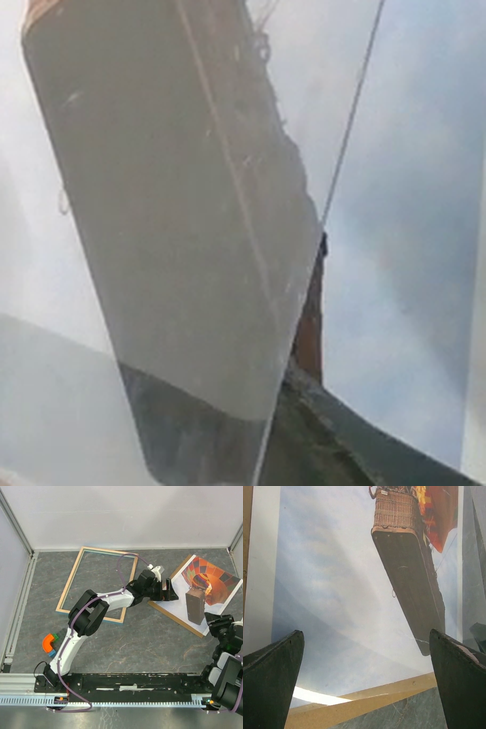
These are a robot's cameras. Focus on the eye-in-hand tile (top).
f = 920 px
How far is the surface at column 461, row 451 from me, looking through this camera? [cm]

Approximately 16 cm.

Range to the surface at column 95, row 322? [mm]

Approximately 252 mm.

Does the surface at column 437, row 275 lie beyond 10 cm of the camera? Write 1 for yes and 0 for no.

1

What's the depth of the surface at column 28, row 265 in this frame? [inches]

Approximately 11 in.

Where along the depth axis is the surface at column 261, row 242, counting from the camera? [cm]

Approximately 20 cm.

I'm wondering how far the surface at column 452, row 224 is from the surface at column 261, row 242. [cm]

Approximately 5 cm.

